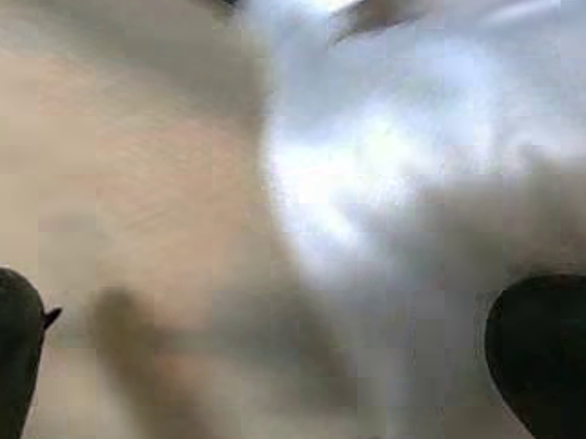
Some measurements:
Find the distance between pixel (563, 220) and the camera. Measure in millimetres.
Answer:
Roughly 100 mm
Tell me which of pixel (539, 113) and pixel (33, 180) sits nearer to the lens.
Answer:
Pixel (539, 113)
Could you estimate how far pixel (127, 211) is from the camera in millimetres?
Answer:
Roughly 125 mm
Tell me the distance from the viewpoint to pixel (363, 196). Measure in millimetres.
Answer:
Roughly 109 mm
